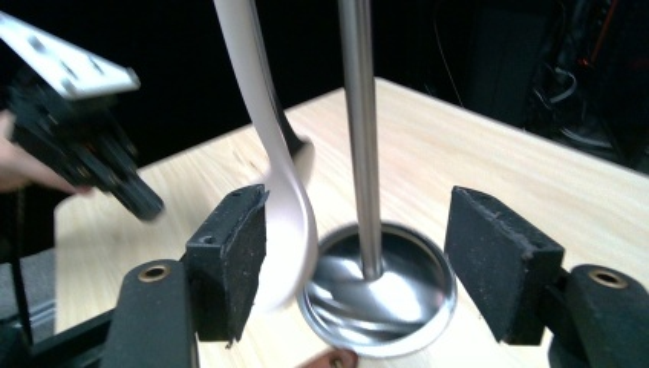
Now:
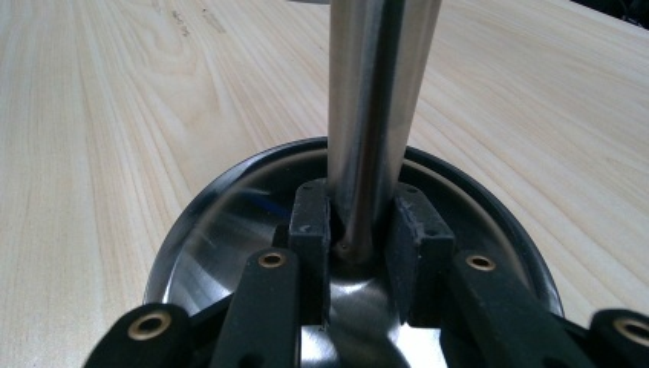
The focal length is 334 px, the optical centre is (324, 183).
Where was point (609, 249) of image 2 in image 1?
hidden
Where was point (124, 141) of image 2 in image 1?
hidden
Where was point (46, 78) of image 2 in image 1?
[205, 215]
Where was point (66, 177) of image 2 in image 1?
hidden
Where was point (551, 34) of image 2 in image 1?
[461, 141]
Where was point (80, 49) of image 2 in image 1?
[212, 195]
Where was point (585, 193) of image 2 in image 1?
hidden
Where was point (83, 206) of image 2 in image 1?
hidden
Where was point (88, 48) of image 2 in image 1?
[215, 193]
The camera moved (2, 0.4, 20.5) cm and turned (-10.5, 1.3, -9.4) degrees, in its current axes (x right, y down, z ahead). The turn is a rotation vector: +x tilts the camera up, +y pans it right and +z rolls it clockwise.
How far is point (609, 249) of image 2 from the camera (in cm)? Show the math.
Same point in image 1: hidden, so can't triangulate
Depth ≈ 13.5 cm
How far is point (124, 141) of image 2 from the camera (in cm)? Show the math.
Same point in image 1: hidden, so can't triangulate
Depth ≈ 17.3 cm
